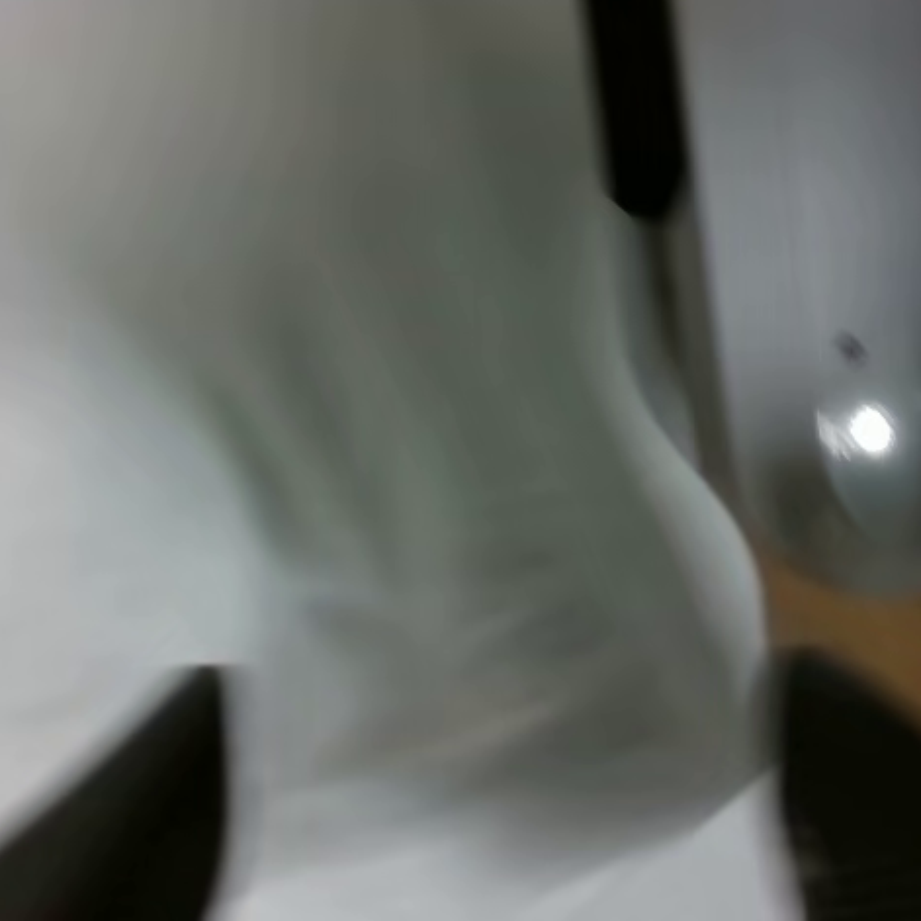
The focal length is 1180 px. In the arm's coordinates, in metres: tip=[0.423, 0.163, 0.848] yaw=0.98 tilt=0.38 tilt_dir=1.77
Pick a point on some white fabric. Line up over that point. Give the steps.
White fabric: at (219, 354)
Where the gripper would land: (308, 528)
Offset right in the picture ≈ -0.015 m
Offset up in the picture ≈ 0.035 m
Picture right, in the arm's axes = (cos(yaw), sin(yaw)) = (cos(0.98), sin(0.98)) = (0.557, 0.830)
Picture up, in the arm's axes = (-sin(yaw), cos(yaw)) = (-0.830, 0.557)
Move = offset right × picture right + offset up × picture up = -0.015 × (0.557, 0.830) + 0.035 × (-0.830, 0.557) = (-0.037, 0.007) m
Target = tip + move = (0.423, 0.163) + (-0.037, 0.007) = (0.386, 0.170) m
Distance to move = √((-0.037)² + 0.007²) = 0.038 m
Lined up before moving (within 0.02 m)? 0.038 ≥ 0.02, so no
